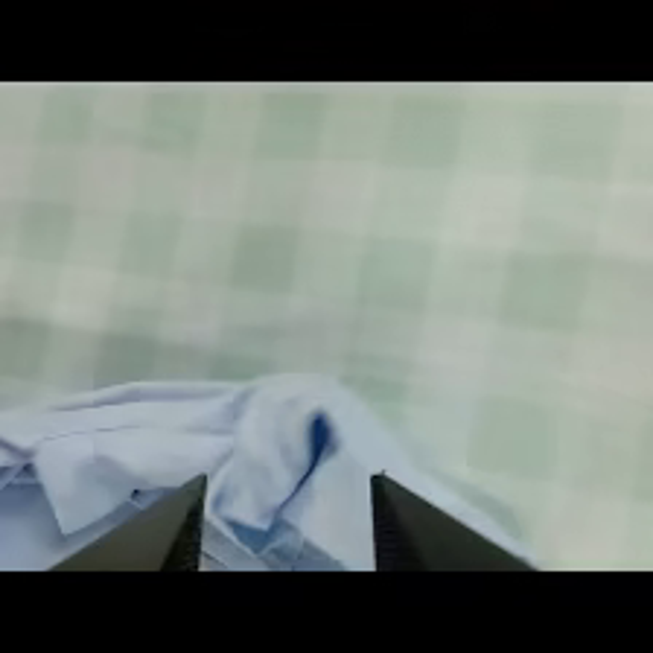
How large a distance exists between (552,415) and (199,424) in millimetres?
184

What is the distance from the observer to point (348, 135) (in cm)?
38.0

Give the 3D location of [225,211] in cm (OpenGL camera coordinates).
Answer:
(-3.4, 9.0, -39.5)

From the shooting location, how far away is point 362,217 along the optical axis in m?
0.373

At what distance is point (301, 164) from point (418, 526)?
27.8 centimetres

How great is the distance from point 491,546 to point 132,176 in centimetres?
34.1

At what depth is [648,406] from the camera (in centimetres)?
32.2

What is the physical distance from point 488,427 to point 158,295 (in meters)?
0.204

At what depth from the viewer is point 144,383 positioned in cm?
40.0

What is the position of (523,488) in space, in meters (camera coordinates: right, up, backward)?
(0.121, -0.063, -0.336)

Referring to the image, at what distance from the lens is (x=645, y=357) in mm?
324

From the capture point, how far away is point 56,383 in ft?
1.393

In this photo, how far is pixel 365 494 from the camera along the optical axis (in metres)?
0.348

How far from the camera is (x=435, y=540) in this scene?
0.481ft

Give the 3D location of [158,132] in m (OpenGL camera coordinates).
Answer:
(-0.076, 0.142, -0.410)

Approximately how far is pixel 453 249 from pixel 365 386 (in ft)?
0.284

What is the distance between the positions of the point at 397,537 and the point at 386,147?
10.46 inches

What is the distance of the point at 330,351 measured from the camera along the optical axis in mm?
368
